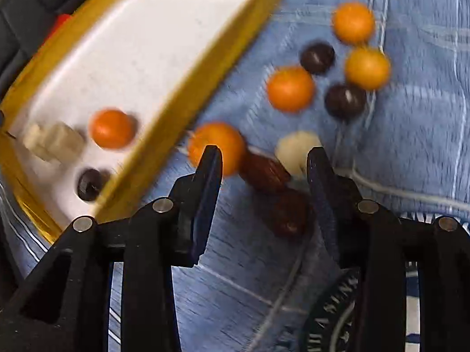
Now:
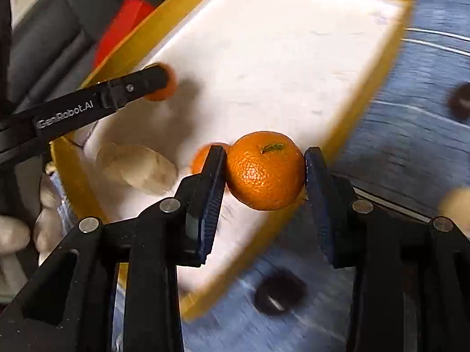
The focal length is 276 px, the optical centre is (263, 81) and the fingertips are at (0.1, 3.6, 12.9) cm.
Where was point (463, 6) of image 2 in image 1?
out of view
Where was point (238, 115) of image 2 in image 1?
[130, 91]
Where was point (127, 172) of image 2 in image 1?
[46, 146]
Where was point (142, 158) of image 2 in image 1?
[57, 132]
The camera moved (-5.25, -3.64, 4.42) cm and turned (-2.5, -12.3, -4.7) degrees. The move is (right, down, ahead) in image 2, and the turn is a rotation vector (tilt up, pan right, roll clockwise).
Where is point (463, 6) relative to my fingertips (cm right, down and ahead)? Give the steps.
Match in image 1: out of view, so can't triangulate
Depth by eye ~ 20.4 cm
Right of the camera ~ 19.2 cm
Down from the camera ~ -7.2 cm
From the fingertips = (right, down, depth) - fingertips = (19.2, -7.2, 20.4) - (0.1, 3.6, 12.9) = (19.1, -10.8, 7.5) cm
Would the fingertips close on that exact spot? no
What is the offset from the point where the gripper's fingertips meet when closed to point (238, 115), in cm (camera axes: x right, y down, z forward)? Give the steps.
Match in image 1: (130, 91)
Lens distortion: large, but it mostly cancels out here
Corrected for the turn = (130, 91) rotated by (2.5, 12.3, 4.7) degrees = (197, 71)
Disparity in y = 71 - 115 = -44 px
Pixels from centre = 71 - 81 = -10 px
Depth = (focal length * move down - pixels from centre * move ahead) / disparity = (276 * (-3.64) - (-10) * 4.42) / (-44) = (-1004.64 - (-44.2)) / (-44) = -960.44 / (-44) = 21.8 cm
Right of the camera = (x - centre x) * depth / focal length = (238 - 263) * 21.8 / 276 = -2.0 cm
Down from the camera = (y - centre y) * depth / focal length = (115 - 81) * 21.8 / 276 = 2.7 cm
From the fingertips = (right, down, depth) - fingertips = (-2.0, 2.7, 21.8) - (0.1, 3.6, 12.9) = (-2.1, -0.9, 8.9) cm
Would the fingertips close on that exact spot? no
